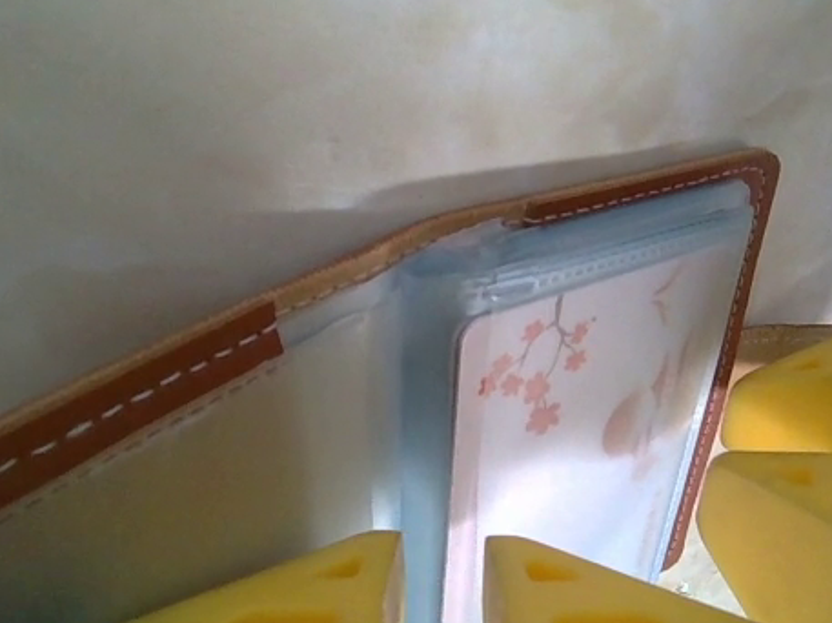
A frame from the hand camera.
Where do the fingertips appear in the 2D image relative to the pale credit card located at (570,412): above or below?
below

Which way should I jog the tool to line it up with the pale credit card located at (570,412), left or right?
right

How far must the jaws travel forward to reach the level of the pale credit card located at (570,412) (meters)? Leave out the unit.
0.02

